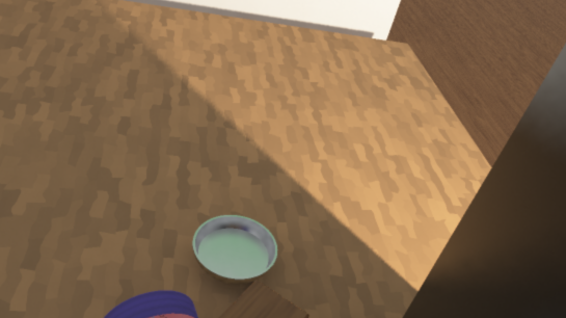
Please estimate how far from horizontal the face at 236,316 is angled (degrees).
0
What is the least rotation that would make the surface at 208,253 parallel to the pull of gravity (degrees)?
90
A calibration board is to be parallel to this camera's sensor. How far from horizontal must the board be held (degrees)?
53
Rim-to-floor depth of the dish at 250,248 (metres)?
0.009
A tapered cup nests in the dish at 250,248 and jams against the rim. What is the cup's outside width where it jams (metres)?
0.056
